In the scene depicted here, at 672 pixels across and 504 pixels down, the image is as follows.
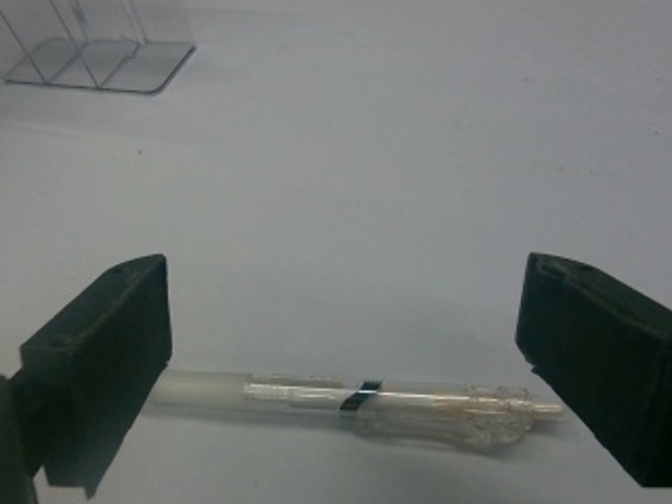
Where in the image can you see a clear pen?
(351,402)

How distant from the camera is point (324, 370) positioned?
0.16 meters

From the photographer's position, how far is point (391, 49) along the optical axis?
0.918 feet

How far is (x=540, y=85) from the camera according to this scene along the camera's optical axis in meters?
0.25

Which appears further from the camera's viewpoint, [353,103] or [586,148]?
[353,103]

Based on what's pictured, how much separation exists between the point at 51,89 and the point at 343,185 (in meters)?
0.22

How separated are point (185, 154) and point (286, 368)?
0.438 ft

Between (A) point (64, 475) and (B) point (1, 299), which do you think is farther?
(B) point (1, 299)

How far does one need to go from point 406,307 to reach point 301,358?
0.04 metres

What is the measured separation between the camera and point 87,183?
0.23 m

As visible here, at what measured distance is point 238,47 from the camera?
0.30 metres

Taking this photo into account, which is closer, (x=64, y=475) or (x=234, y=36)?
(x=64, y=475)

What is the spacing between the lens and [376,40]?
28.8 centimetres

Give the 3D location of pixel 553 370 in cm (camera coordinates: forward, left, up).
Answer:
(9.1, -4.2, -2.3)

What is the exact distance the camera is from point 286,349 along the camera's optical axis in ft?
0.54

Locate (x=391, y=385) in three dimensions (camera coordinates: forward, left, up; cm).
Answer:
(14.5, -1.7, -4.2)

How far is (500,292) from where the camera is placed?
17.4 centimetres
